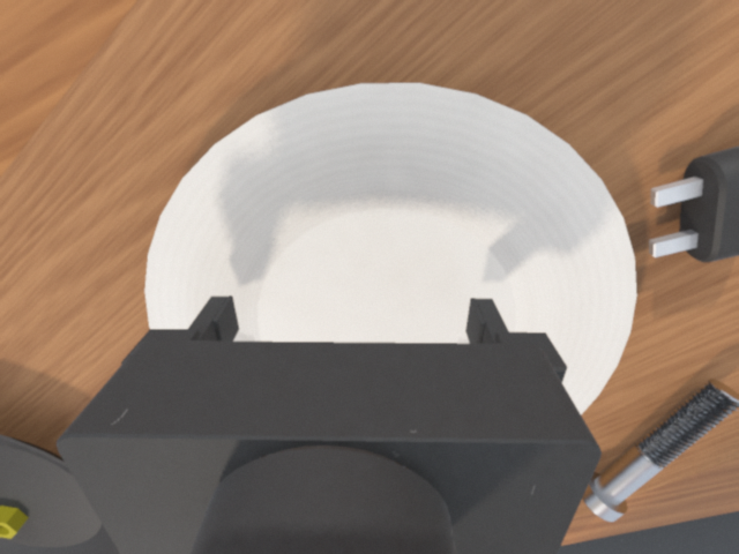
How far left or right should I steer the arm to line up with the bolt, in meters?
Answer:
0.162 meters to the right.
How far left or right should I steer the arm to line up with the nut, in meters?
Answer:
0.236 meters to the left.
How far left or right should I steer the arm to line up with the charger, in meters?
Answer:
0.134 meters to the right.
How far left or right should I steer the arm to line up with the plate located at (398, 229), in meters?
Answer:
0.020 meters to the right.
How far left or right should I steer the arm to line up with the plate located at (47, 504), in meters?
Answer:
0.214 meters to the left.
